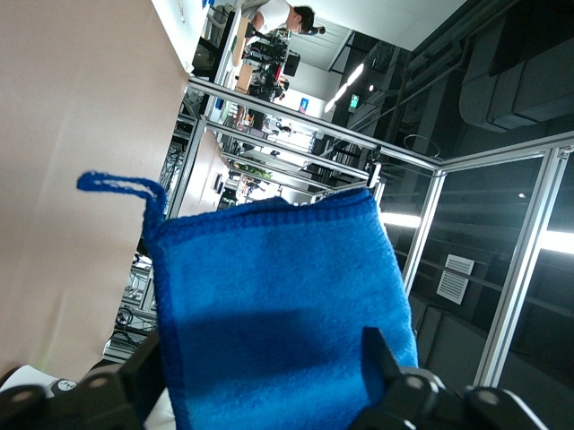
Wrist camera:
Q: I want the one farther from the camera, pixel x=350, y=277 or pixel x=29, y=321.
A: pixel x=29, y=321
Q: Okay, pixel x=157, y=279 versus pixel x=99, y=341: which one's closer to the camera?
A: pixel x=157, y=279
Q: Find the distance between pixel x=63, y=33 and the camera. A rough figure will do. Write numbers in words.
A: twenty-four inches
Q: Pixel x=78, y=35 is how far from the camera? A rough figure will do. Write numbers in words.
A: twenty-six inches
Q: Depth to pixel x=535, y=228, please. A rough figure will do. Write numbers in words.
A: thirty-five inches
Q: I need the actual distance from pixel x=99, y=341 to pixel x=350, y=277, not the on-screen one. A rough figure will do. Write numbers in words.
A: fifty-eight inches
